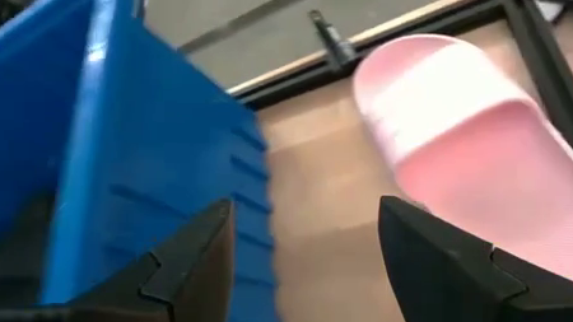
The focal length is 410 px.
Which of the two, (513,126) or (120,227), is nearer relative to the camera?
(120,227)

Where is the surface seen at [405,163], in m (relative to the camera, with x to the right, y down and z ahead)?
(0.080, 0.001, 0.282)

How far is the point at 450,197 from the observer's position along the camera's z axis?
281mm

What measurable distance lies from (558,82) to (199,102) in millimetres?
243

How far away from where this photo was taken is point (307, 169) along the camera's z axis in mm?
363

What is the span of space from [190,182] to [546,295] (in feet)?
0.717

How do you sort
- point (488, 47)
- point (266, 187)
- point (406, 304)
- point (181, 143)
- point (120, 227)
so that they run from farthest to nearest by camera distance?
point (266, 187) → point (488, 47) → point (181, 143) → point (120, 227) → point (406, 304)

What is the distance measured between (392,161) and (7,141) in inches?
15.72

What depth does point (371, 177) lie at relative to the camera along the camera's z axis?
32.4 cm

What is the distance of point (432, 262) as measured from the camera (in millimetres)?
80

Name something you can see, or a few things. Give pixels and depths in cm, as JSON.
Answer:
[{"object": "pink slide", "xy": [495, 164], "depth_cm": 27.1}]

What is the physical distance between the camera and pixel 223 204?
9.7cm

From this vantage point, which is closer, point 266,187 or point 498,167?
point 498,167

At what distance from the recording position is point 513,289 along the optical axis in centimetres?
6.4

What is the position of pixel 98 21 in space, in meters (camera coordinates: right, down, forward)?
(-0.106, -0.079, 0.226)

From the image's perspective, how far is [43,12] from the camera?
280 mm

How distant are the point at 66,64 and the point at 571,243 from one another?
37.1 centimetres

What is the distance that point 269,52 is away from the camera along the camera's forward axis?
1.642 m
